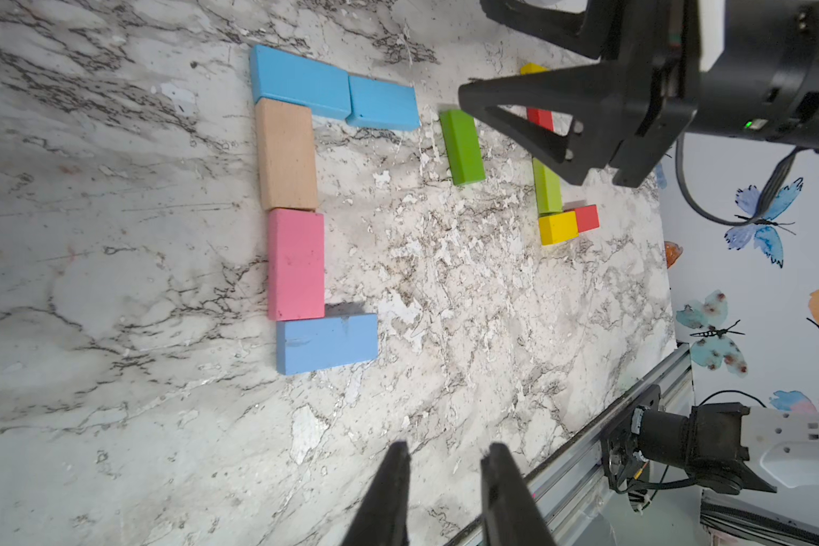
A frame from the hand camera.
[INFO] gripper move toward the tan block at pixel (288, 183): 9 centimeters to the left; 3 centimeters up; 15 centimeters forward
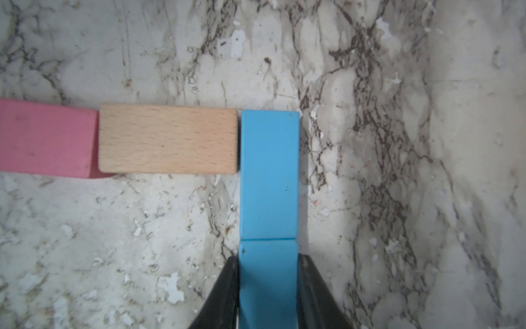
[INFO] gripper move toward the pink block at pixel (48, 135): 9 centimeters to the left; 6 centimeters up; 1 centimeter forward
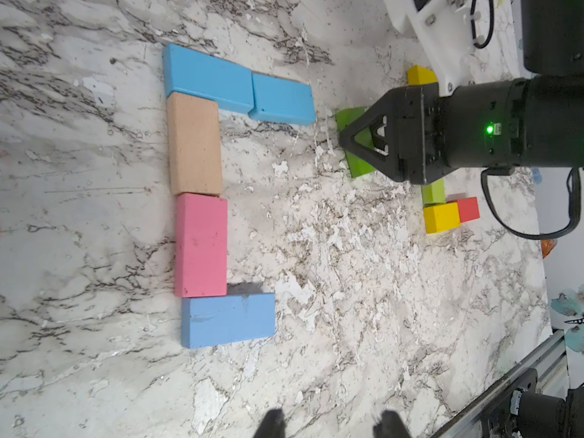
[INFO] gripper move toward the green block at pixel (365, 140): 3 centimeters to the right; 2 centimeters up; 24 centimeters forward
